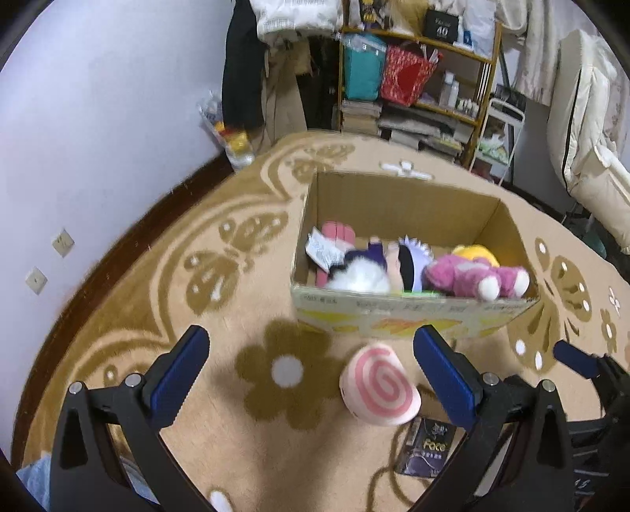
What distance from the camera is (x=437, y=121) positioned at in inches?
37.31

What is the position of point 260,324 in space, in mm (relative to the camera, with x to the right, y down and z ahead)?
(-59, 76, 265)

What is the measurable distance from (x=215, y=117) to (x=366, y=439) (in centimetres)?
122.0

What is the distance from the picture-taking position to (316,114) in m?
1.081

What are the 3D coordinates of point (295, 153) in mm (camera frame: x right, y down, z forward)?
(-37, -238, 524)

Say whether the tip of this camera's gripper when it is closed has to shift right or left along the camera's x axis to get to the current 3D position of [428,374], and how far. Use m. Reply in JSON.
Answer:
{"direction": "right", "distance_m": 0.050}

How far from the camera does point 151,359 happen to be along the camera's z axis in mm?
237

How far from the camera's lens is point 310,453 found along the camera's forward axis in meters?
0.178

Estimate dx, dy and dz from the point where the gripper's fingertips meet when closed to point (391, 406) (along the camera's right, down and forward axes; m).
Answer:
(0.065, 0.088, 0.034)

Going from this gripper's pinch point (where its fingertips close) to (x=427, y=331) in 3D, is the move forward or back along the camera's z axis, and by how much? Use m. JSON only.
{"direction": "back", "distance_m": 0.034}

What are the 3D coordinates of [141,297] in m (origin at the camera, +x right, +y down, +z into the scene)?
(-0.249, 0.059, 0.287)

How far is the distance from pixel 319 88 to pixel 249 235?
3.477 ft

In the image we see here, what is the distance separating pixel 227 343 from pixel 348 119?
112.9 centimetres

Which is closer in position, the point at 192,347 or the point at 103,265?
the point at 192,347

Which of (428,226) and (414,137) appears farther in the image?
(414,137)

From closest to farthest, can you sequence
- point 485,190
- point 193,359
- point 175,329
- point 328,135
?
point 193,359
point 175,329
point 485,190
point 328,135

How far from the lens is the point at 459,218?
0.886ft

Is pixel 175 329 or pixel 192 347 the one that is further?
pixel 175 329

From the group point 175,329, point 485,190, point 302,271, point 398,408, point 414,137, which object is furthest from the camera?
point 414,137

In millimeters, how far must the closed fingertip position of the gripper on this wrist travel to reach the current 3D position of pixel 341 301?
52

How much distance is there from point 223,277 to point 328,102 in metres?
1.114

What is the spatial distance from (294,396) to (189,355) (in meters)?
0.169

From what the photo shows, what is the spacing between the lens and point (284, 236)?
348 mm

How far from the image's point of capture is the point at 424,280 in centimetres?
24.3

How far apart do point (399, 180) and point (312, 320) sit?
17.4cm

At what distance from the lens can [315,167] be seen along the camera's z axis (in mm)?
475

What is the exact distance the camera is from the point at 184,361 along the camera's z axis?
3.04 inches
